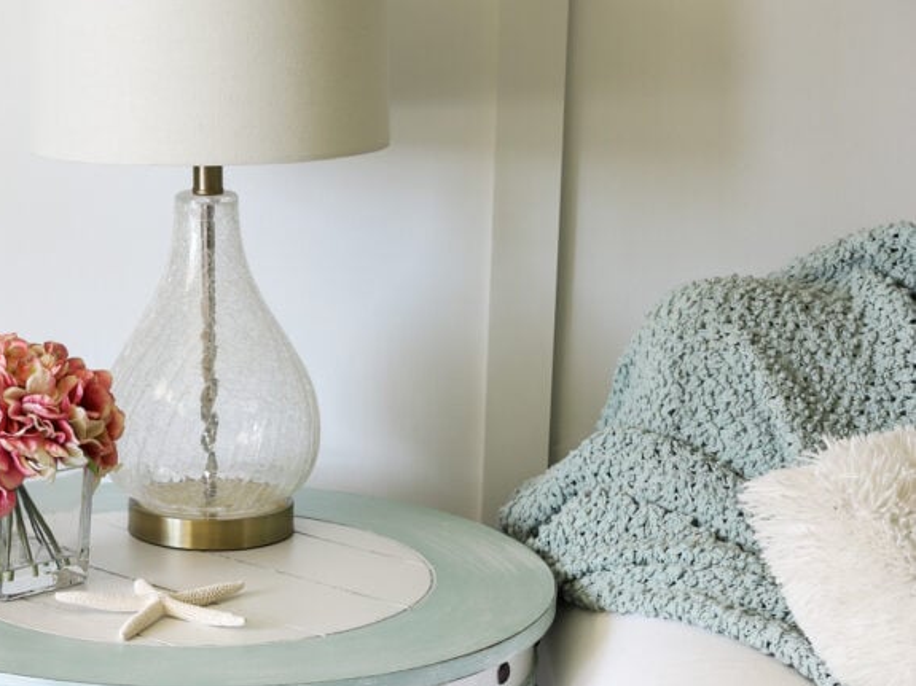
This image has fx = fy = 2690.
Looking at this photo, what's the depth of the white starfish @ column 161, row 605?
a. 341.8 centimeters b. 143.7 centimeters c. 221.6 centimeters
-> c
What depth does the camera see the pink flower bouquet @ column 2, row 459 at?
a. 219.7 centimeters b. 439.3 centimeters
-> a
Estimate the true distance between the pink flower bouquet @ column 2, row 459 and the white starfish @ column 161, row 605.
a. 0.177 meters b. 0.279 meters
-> a
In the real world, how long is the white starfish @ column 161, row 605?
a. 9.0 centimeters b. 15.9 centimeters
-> b
